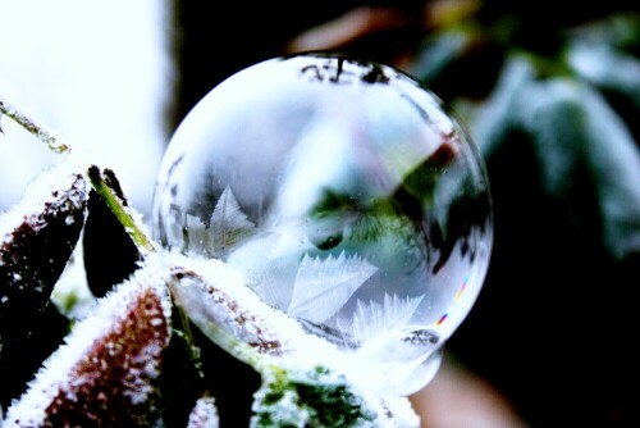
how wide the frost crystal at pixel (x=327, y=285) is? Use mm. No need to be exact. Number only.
7

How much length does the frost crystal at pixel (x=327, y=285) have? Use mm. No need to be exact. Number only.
11

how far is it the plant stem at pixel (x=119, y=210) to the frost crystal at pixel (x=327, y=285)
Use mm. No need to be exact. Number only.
29

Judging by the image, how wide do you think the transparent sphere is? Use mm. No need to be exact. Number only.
44

